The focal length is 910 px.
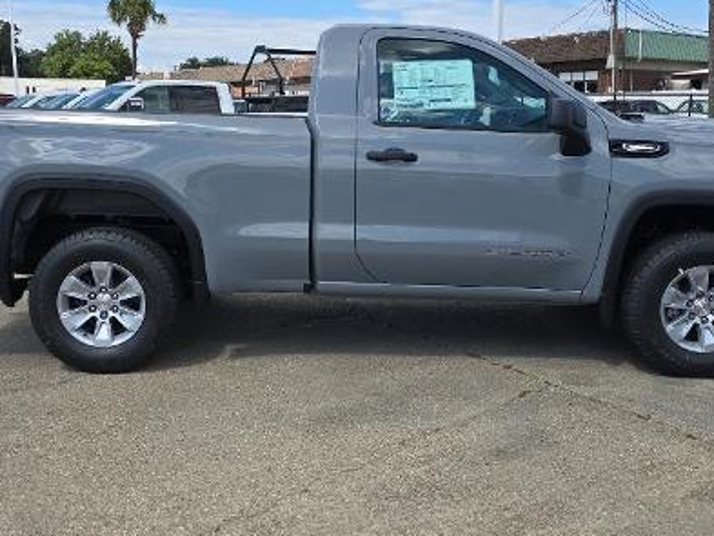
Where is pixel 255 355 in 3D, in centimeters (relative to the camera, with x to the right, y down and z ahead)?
(-62, 53, 559)

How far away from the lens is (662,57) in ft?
166

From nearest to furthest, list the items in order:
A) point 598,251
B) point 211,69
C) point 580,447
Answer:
point 580,447 → point 598,251 → point 211,69

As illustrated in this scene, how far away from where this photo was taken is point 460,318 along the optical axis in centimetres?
650

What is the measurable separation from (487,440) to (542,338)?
186 centimetres

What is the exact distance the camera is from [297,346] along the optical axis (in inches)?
228

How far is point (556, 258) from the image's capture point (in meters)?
5.03

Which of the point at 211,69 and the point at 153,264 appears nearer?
the point at 153,264

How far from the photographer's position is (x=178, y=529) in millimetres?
3455

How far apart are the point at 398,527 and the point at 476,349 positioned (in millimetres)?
2366

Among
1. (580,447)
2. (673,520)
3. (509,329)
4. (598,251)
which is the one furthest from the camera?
(509,329)

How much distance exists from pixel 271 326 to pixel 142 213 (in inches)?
58.4

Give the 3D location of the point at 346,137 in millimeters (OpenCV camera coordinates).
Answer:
(-60, -716, 4932)

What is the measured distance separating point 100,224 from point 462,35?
2365mm

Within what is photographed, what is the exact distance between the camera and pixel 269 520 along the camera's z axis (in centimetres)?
353

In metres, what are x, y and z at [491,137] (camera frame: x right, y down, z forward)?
(0.73, -0.71, 4.92)

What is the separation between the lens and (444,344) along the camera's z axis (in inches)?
230

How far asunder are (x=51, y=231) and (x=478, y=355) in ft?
8.85

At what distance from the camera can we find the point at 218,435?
4.34 m

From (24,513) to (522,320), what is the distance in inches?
152

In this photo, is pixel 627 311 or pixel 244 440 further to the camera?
pixel 627 311

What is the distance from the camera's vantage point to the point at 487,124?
196 inches
